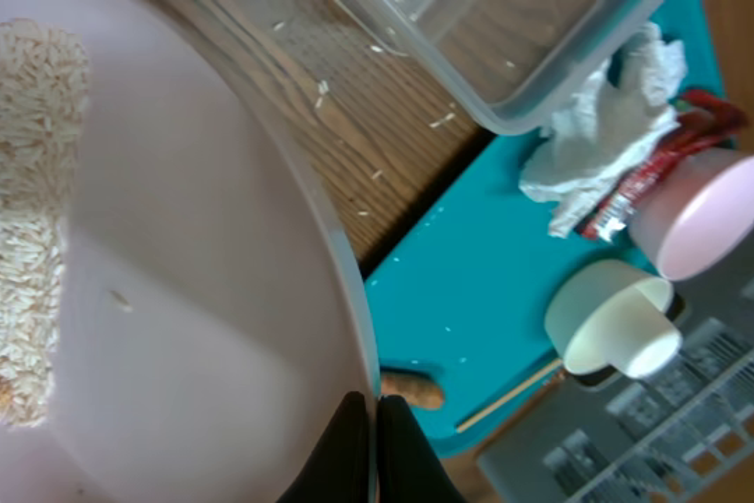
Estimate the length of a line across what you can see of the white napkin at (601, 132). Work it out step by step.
Physical span ≈ 13.0 cm
Opposite edges: (532, 198), (683, 55)
Span in pixels = √((683 - 532)² + (198 - 55)²) = 208 px
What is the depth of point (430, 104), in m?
0.262
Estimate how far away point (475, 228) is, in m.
0.333
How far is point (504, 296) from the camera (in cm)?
40.0
